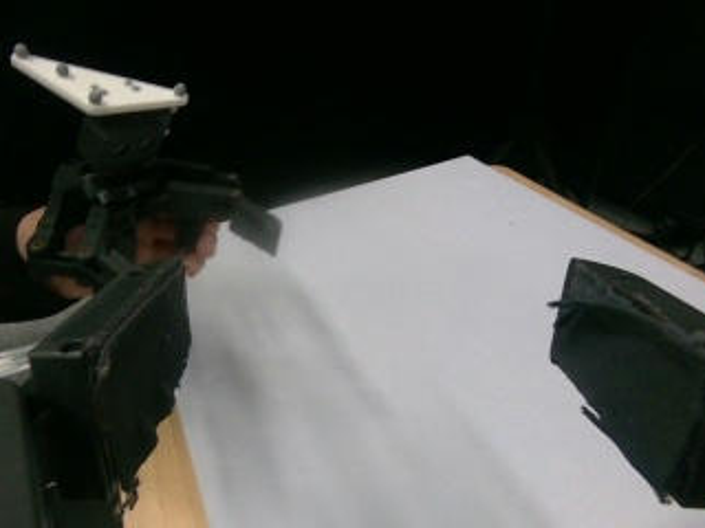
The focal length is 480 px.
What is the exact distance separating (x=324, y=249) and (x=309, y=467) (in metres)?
0.269

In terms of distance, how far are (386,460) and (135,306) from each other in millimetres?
303

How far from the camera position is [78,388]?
5.9 centimetres

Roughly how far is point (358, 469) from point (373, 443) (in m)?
0.024

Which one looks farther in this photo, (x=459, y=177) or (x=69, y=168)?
(x=459, y=177)

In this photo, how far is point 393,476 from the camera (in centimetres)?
33.0

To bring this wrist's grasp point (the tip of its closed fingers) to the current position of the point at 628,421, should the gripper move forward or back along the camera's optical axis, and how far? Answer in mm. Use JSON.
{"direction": "back", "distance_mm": 31}

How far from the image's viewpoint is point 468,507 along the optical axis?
0.312m

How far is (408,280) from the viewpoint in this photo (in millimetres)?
501

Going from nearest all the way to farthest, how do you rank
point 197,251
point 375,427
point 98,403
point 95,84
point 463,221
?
1. point 98,403
2. point 95,84
3. point 197,251
4. point 375,427
5. point 463,221

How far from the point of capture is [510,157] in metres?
1.658

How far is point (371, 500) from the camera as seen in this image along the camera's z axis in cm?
31.6

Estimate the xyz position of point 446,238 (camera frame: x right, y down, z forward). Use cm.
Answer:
(10.7, -2.9, 56.1)

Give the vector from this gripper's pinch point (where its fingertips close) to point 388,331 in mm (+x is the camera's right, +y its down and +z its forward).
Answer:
(31, 55, 330)

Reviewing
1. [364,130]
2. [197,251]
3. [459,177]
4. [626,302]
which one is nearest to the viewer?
[626,302]

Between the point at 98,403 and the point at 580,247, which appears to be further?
the point at 580,247

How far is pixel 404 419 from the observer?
1.201ft

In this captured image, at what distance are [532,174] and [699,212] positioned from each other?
51.5 centimetres

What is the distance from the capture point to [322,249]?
552mm

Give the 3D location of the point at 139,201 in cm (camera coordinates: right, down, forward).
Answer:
(-13.2, -3.9, 28.9)

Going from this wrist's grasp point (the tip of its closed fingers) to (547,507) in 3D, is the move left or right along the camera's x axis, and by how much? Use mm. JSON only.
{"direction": "right", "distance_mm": 122}

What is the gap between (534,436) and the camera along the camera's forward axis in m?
0.352

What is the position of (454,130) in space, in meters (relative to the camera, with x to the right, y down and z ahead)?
(0.309, -0.405, 1.476)

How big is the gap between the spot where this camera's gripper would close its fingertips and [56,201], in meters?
0.221

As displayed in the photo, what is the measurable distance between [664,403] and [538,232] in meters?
0.523

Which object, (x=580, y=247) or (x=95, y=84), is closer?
(x=95, y=84)

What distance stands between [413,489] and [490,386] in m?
0.111
